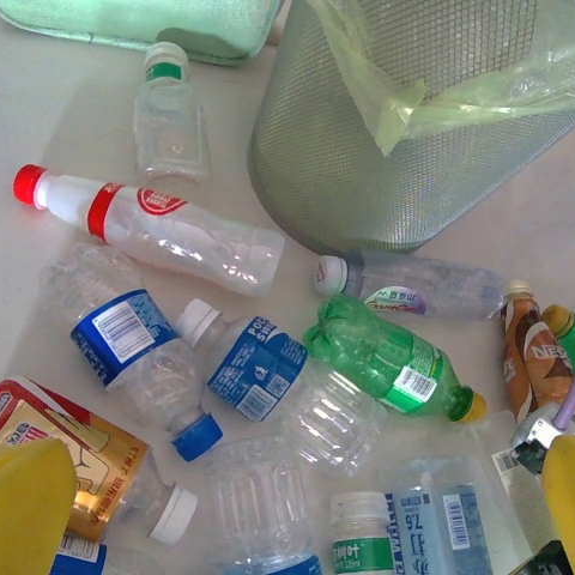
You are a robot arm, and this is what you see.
Which should a helper touch first if told to work through the objects from right to left in this photo, the green bottle at (401, 370) or the blue label at (264, 362)?
the green bottle
If the blue label at (264, 362) is struck on the side facing away from the green bottle at (401, 370), which way does it get knocked from the camera's view, right or left?
right
If the items were listed from top to bottom as they appear in the image, would the blue label at (264, 362) come before the green label at (356, 556)?
yes
